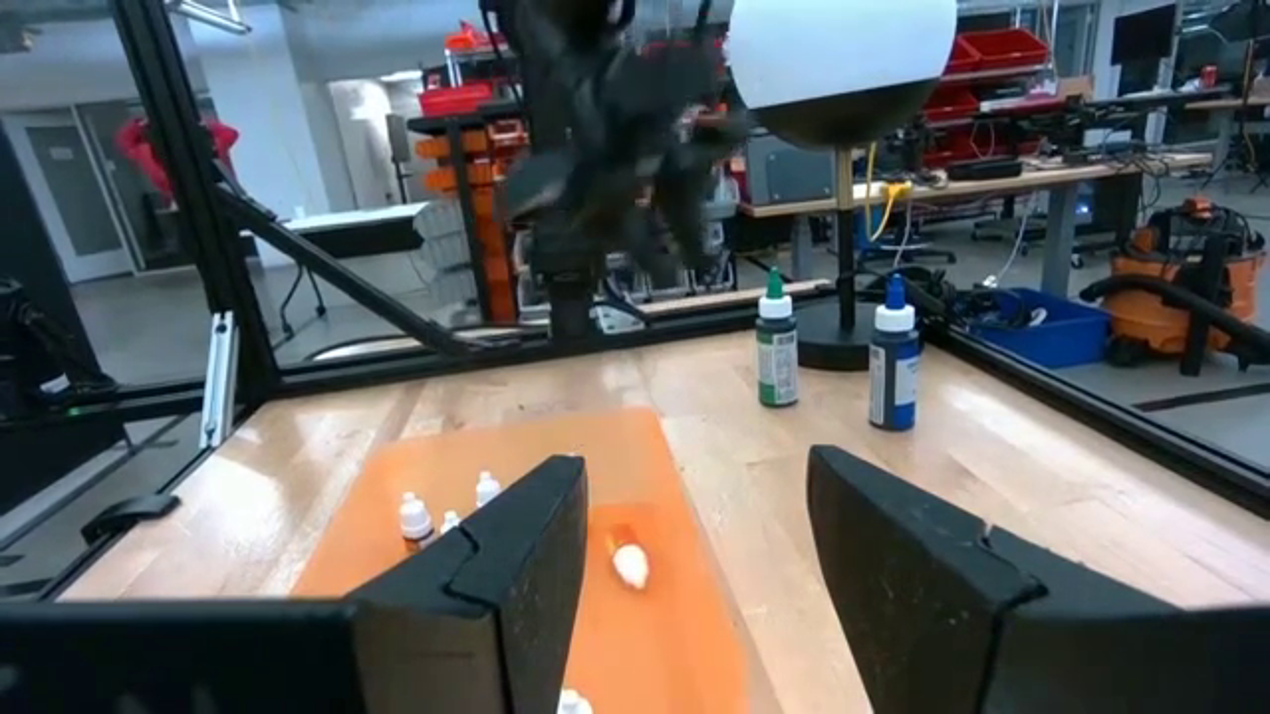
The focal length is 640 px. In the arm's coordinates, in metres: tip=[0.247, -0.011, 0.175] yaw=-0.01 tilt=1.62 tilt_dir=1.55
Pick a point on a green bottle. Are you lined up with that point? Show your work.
Green bottle: at (772, 357)
Where the gripper would land, going straight down: below the image
Offset right in the image ≈ 0.090 m
Offset up in the image ≈ 0.422 m
Image right, in the arm's axes = (cos(yaw), sin(yaw)) = (cos(-0.01), sin(-0.01)) = (1.000, -0.010)
Image up, in the arm's axes = (-sin(yaw), cos(yaw)) = (0.010, 1.000)
Move = offset right * image right + offset up * image up = 0.090 * (1.000, -0.010) + 0.422 * (0.010, 1.000) = (0.094, 0.421) m
Goal = tip + move = (0.247, -0.011) + (0.094, 0.421) = (0.341, 0.410) m
Length of the move = sqrt(0.094^2 + 0.421^2) = 0.431 m
Lined up (within 0.02 m)? 0.431 >= 0.02, so no
